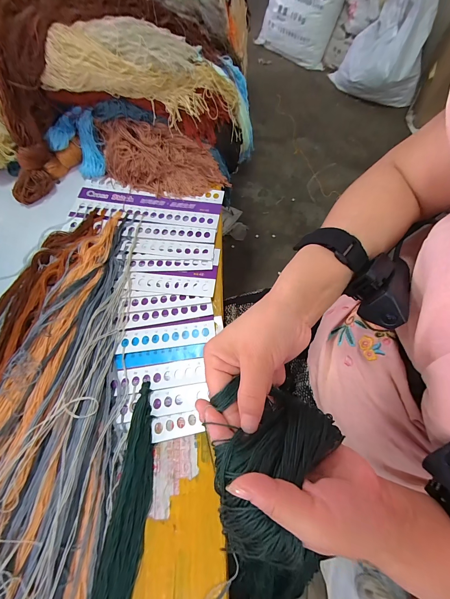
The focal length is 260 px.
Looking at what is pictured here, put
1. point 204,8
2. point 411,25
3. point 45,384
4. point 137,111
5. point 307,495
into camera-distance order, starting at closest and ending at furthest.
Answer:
point 307,495, point 45,384, point 137,111, point 204,8, point 411,25

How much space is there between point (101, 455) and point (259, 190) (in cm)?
111.4

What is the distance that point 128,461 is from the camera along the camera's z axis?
288mm

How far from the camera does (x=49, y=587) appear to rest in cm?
25.0

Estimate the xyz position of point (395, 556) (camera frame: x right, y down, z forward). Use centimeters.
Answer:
(9.8, 14.8, 15.2)

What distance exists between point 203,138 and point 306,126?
1.081 metres

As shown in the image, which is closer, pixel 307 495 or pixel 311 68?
pixel 307 495

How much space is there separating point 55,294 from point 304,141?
1287mm

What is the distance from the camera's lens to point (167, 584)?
0.858 feet

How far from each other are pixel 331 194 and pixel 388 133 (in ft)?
1.533

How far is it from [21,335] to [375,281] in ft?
1.320

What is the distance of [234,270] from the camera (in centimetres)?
103.5

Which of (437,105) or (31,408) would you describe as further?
(437,105)

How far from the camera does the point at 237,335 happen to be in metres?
0.195

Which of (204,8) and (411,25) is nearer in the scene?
(204,8)

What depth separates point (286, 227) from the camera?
109.2 centimetres

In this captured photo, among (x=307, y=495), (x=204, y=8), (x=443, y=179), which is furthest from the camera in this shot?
(x=204, y=8)

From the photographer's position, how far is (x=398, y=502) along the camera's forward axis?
0.173 metres

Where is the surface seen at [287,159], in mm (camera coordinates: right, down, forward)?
(287, -647, 1217)

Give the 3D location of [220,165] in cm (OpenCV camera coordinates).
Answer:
(-0.7, -22.7, 44.5)

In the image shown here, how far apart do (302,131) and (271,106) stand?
197 millimetres

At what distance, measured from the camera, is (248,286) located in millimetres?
1023

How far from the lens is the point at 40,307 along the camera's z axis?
1.152 feet
